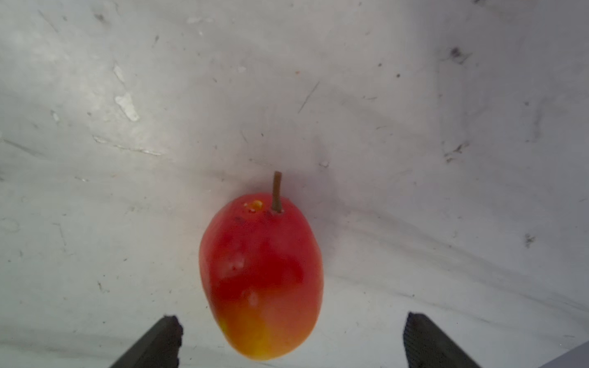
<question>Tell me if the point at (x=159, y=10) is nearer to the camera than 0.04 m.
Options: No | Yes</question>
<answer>No</answer>
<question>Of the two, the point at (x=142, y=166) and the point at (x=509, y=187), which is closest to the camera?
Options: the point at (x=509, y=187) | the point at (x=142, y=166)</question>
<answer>the point at (x=142, y=166)</answer>
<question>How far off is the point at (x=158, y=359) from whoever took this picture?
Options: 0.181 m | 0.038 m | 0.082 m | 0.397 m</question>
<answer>0.082 m</answer>
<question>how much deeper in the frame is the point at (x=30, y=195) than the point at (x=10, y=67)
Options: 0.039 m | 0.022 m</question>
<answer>0.022 m</answer>
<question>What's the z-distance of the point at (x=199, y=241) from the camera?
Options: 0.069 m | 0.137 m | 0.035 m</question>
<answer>0.137 m</answer>
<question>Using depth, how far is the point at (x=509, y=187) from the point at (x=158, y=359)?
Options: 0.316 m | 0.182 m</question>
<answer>0.182 m</answer>
